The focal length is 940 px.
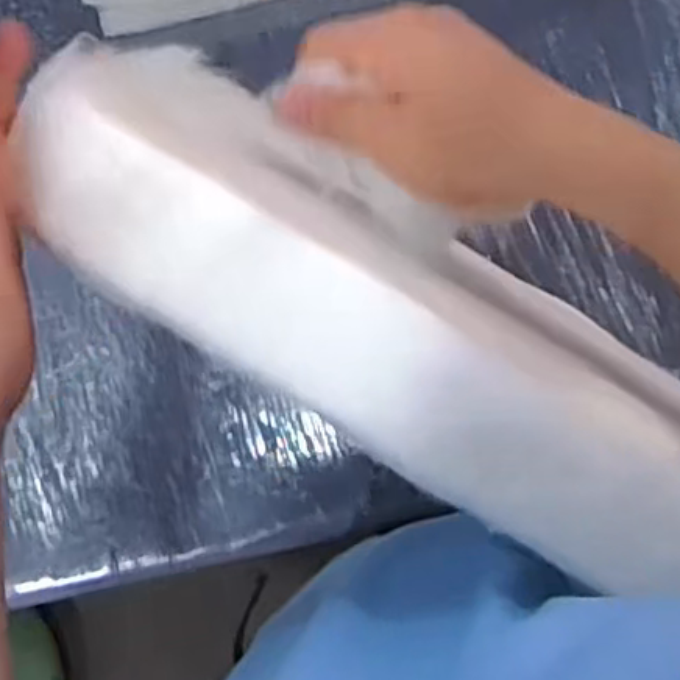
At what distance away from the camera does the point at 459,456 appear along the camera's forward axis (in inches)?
13.93

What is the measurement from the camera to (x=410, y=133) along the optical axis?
0.383 meters

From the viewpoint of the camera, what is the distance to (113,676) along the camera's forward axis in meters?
1.514

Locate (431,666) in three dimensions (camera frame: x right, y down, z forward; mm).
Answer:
(32, 113, 326)

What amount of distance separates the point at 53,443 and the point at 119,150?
0.524 m

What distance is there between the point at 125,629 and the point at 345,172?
49.09 inches

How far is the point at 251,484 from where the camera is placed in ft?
2.690

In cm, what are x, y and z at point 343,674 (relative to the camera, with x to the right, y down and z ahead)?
(0.2, 12.0, 33.9)

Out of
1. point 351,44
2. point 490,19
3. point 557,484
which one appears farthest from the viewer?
point 490,19

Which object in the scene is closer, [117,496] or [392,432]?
[392,432]

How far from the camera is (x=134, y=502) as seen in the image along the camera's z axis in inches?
32.66

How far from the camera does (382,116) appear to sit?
393 mm

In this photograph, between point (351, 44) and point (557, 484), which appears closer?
point (557, 484)

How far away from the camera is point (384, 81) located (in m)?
0.401

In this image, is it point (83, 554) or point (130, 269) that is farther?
point (83, 554)

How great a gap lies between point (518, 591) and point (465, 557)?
7.3 cm

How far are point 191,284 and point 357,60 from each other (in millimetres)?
128

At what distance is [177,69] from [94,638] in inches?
49.41

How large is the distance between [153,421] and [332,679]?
51.5cm

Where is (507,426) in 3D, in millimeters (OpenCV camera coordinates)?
(62, 32, 345)

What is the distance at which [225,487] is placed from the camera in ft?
2.699

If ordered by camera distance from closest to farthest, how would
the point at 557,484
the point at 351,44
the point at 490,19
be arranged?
the point at 557,484 → the point at 351,44 → the point at 490,19

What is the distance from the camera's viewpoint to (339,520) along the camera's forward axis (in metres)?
0.808
